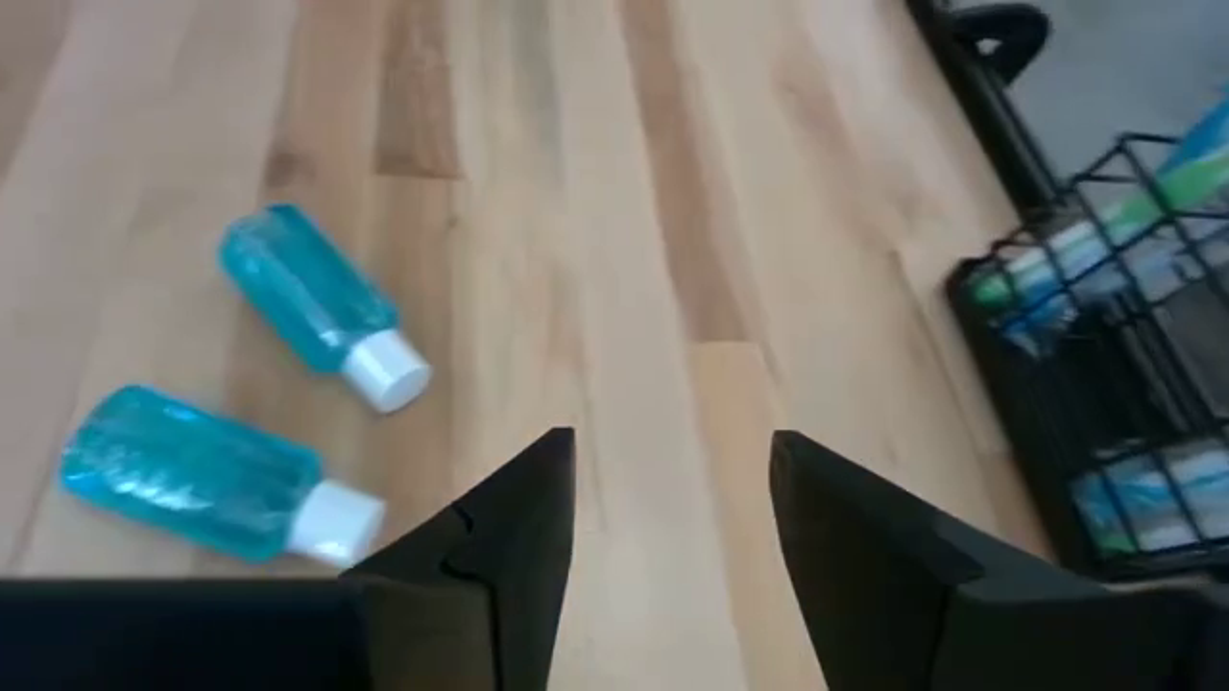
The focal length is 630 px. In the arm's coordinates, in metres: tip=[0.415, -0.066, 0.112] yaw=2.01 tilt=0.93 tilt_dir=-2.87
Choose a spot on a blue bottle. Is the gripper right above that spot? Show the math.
Blue bottle: pixel (327, 308)
Going straight down, the gripper lands at: (564, 585)
Error right in the image ≈ -0.093 m
Error up in the image ≈ 0.085 m
Image right, in the arm's axes = (cos(yaw), sin(yaw)) = (cos(2.01), sin(2.01)) = (-0.425, 0.905)
Image up, in the arm's axes = (-sin(yaw), cos(yaw)) = (-0.905, -0.425)
Move = error right * image right + error up * image up = -0.093 * (-0.425, 0.905) + 0.085 * (-0.905, -0.425) = (-0.037, -0.120) m
New position = tip + move = (0.415, -0.066) + (-0.037, -0.120) = (0.378, -0.186) m
Length of the move = sqrt((-0.037)^2 + (-0.120)^2) = 0.126 m
Lined up (within 0.02 m)? 0.126 >= 0.02, so no
